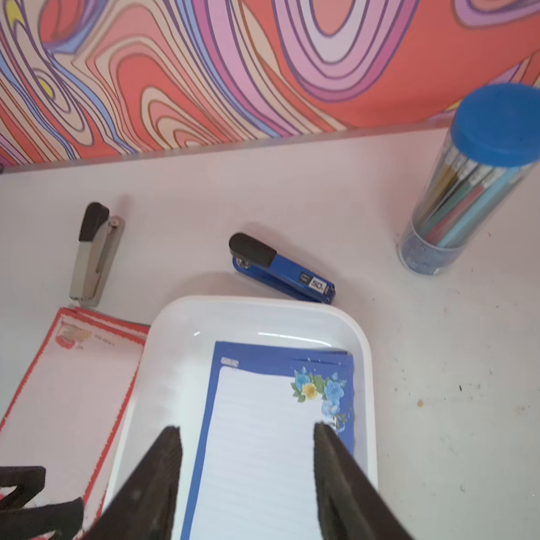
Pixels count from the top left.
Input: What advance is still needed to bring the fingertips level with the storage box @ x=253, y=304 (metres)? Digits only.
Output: 0.239
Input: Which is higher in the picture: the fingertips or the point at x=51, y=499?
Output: the fingertips
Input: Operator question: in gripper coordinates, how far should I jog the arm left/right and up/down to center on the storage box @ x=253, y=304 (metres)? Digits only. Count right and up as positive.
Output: 0.002, -0.106
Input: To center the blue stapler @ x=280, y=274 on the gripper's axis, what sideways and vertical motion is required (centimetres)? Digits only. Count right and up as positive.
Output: 3.7, -9.2
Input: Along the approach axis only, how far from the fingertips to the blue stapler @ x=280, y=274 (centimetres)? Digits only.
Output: 28.5
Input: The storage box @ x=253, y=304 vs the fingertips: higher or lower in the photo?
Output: higher
